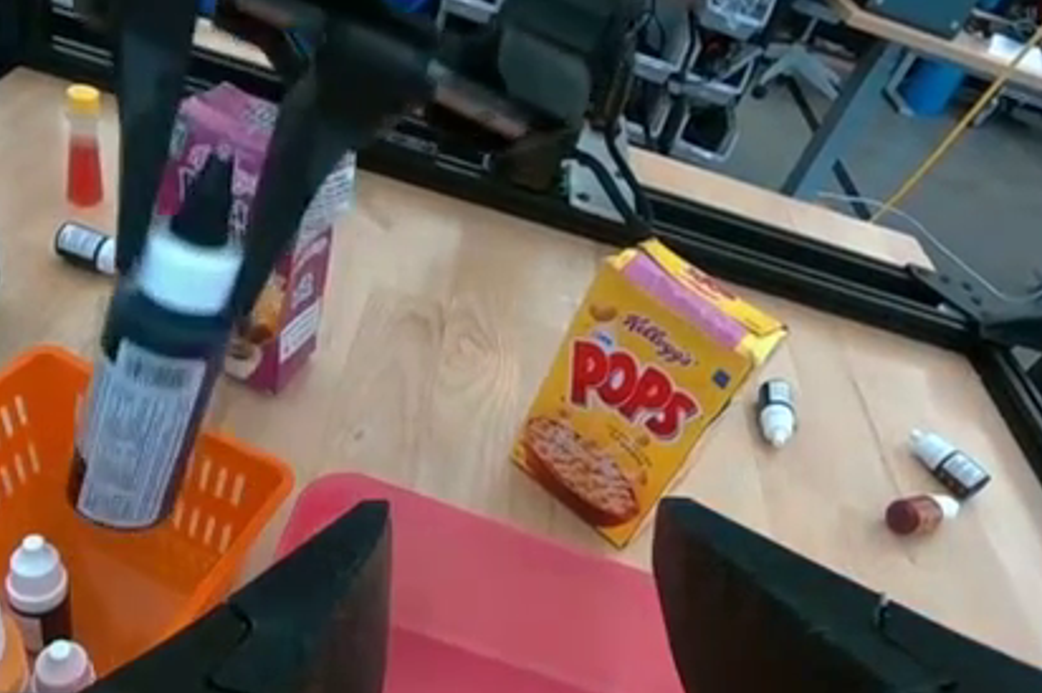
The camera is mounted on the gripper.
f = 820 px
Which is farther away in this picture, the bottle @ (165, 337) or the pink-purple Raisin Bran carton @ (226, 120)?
pink-purple Raisin Bran carton
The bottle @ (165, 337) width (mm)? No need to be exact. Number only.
32
